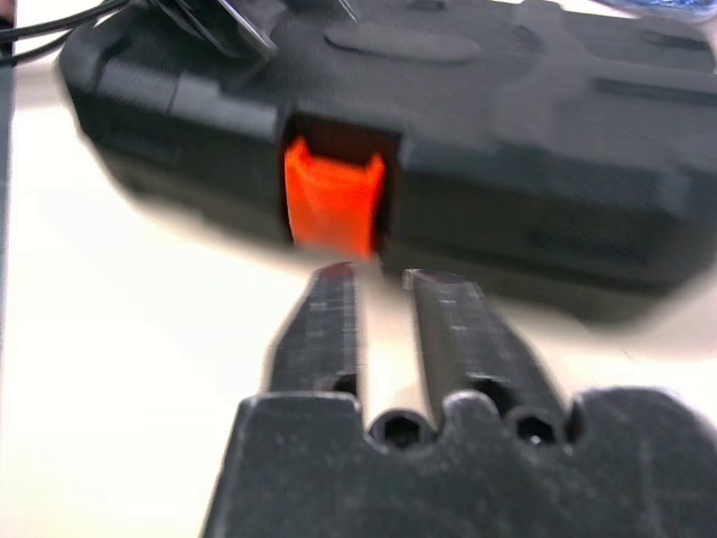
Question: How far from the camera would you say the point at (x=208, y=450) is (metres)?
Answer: 0.122 metres

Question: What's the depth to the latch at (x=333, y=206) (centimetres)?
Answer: 13.7 centimetres

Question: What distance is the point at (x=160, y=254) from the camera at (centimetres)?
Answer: 16.8 centimetres

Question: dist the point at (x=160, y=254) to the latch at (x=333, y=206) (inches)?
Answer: 3.0 inches

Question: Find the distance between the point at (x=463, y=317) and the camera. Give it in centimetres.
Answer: 7.7 centimetres

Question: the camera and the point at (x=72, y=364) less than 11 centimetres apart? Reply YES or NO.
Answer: NO

